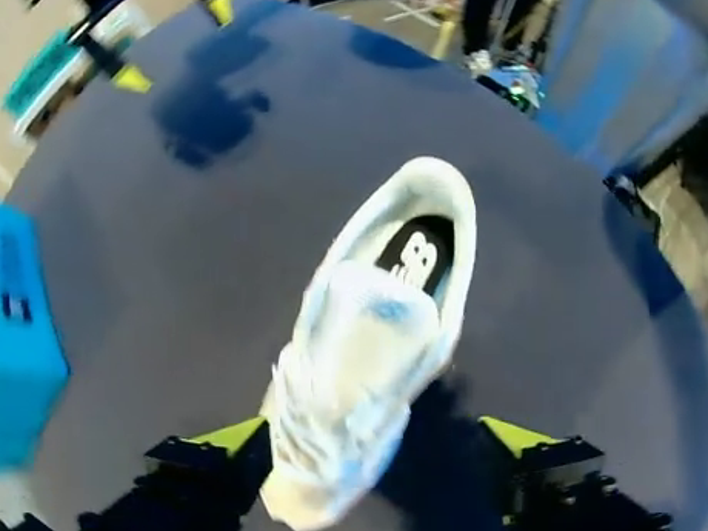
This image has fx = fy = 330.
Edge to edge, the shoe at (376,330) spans 82 mm.
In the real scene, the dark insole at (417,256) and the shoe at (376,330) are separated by 88 mm, point to point.
